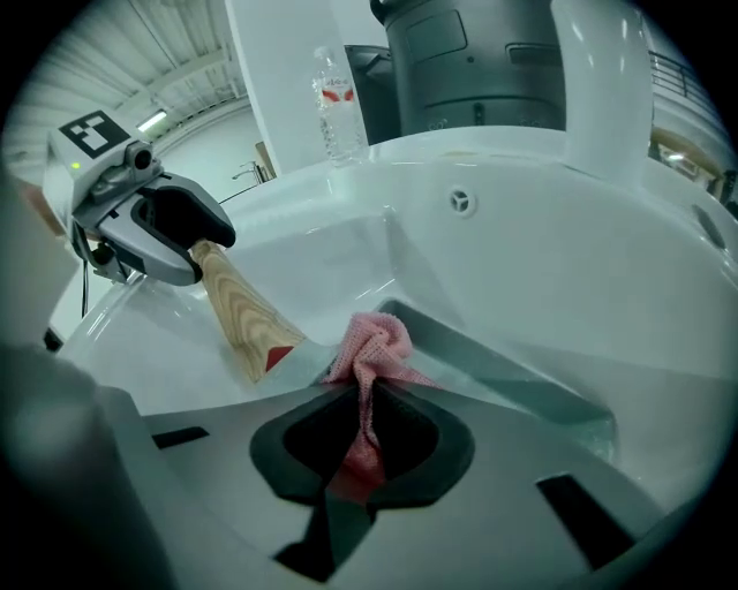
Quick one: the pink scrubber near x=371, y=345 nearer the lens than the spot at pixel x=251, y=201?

Yes

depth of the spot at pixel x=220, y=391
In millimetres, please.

118 millimetres

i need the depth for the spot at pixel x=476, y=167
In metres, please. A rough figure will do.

0.10 metres

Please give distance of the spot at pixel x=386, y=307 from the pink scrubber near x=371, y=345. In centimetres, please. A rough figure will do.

3 centimetres

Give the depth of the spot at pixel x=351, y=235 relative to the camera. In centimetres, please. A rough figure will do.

20 centimetres

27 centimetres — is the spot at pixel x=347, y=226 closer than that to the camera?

Yes

